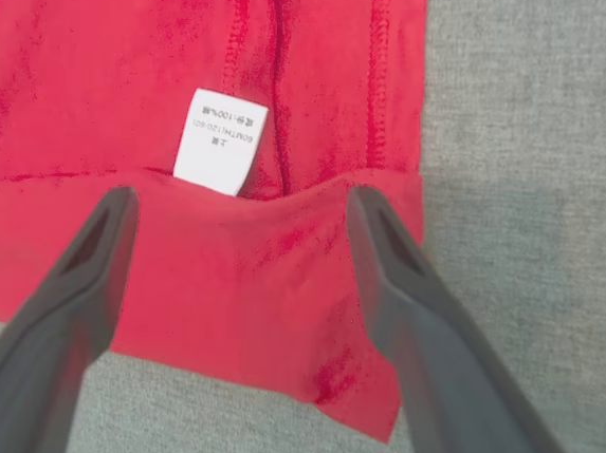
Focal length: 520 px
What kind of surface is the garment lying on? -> It is lying on a grey, woven-looking fabric surface.
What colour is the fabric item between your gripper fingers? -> The fabric item is red.
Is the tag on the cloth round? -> No, the tag is roughly rectangular, not round.
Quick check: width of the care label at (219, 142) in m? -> 0.026 metres
